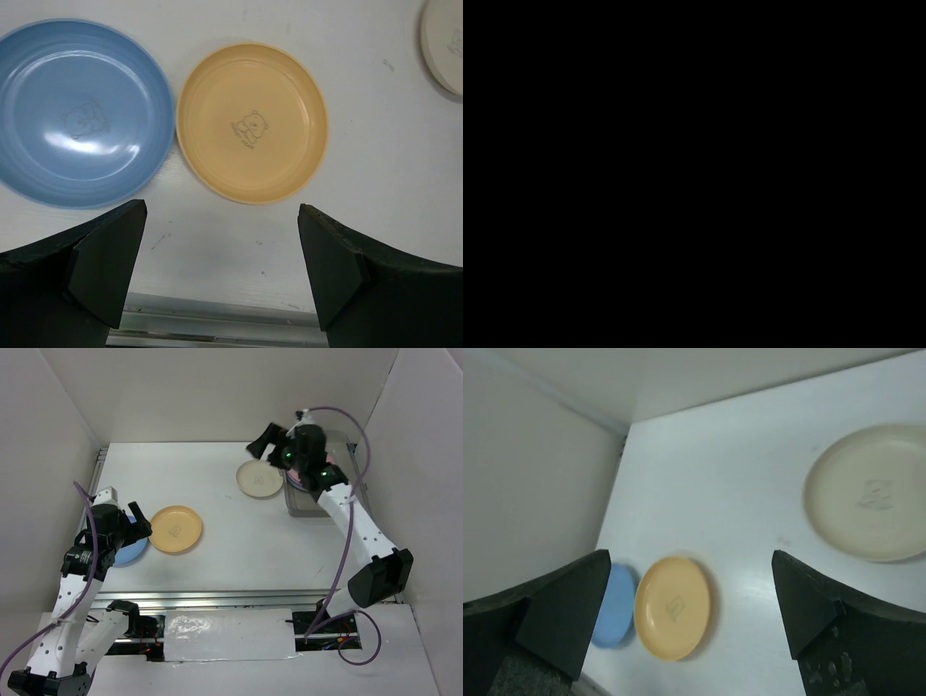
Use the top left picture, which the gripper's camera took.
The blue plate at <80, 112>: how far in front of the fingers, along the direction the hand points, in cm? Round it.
17 centimeters along the approach axis.
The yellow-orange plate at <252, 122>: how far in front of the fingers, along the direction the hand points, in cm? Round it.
21 centimeters along the approach axis.
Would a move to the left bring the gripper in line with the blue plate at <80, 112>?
Yep
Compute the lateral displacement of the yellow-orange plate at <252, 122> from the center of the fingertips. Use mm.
Just about 32 millimeters to the right.
